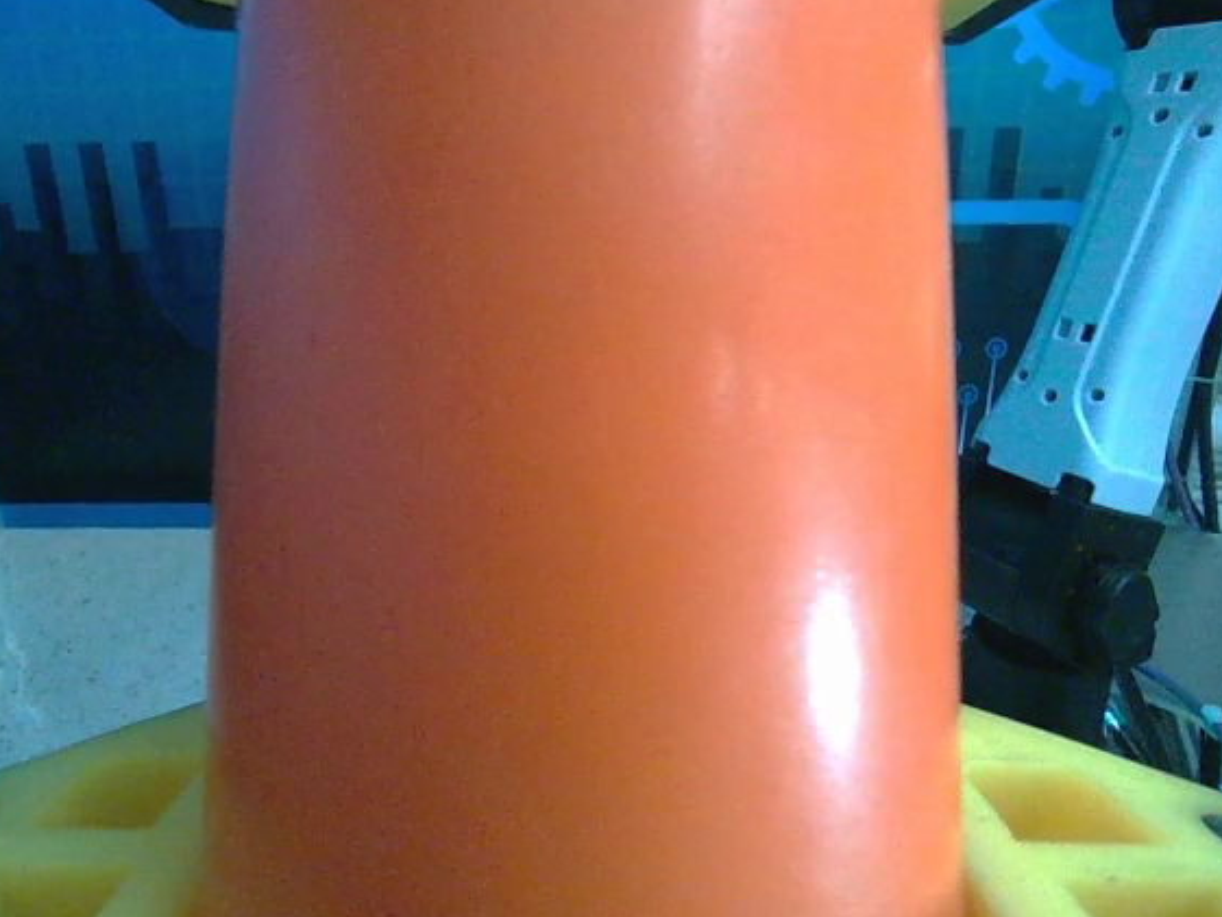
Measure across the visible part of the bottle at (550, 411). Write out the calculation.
Real size ~ 5.1 cm
Endpoints: (218, 411), (952, 411)
Size in the image = 952 - 218 = 734 px
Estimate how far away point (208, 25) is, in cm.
11.4
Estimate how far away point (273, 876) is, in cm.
5.1
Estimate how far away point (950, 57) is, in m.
0.615
